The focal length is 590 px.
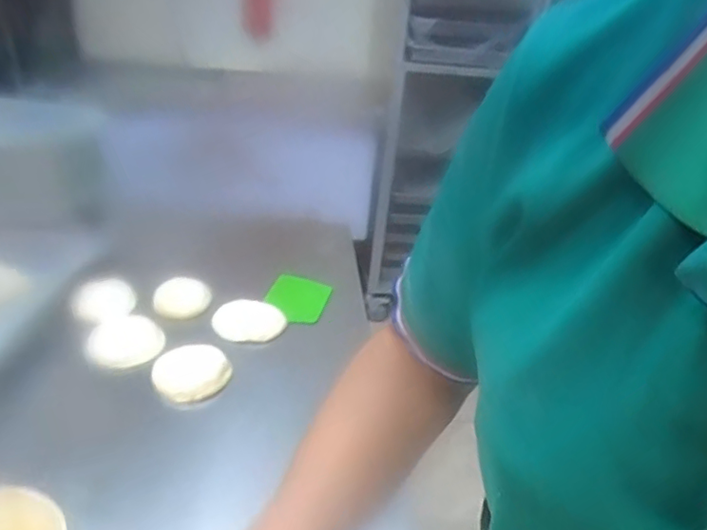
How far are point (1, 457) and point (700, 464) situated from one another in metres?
0.605

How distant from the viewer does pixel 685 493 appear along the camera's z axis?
17.6 cm

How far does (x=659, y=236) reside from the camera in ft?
0.621

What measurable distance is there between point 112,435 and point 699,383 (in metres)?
0.590

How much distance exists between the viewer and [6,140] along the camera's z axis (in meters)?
0.913

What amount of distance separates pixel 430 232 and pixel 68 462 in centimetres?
47.4

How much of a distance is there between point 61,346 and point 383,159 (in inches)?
56.52

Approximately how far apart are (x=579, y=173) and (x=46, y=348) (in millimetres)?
648

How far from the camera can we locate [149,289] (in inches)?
64.33

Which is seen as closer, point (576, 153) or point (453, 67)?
point (576, 153)

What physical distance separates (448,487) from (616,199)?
0.431 meters

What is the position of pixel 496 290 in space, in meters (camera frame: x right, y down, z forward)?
(0.060, 0.010, 0.244)

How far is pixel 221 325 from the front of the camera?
799 millimetres

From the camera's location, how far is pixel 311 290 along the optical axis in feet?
3.014

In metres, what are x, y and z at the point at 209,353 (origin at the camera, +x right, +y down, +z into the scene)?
(-0.179, 0.110, 0.728)

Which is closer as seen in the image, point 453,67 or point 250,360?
point 250,360

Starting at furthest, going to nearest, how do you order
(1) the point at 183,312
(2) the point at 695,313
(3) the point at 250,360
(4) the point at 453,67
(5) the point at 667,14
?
1. (4) the point at 453,67
2. (1) the point at 183,312
3. (3) the point at 250,360
4. (5) the point at 667,14
5. (2) the point at 695,313

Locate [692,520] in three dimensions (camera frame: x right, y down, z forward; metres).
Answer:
(0.100, 0.076, 0.173)

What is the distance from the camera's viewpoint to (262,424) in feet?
2.228

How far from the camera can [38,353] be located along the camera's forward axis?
2.177ft

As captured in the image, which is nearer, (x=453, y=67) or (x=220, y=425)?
(x=220, y=425)

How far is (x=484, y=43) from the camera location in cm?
181.6

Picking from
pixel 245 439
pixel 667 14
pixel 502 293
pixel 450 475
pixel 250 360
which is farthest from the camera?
pixel 250 360
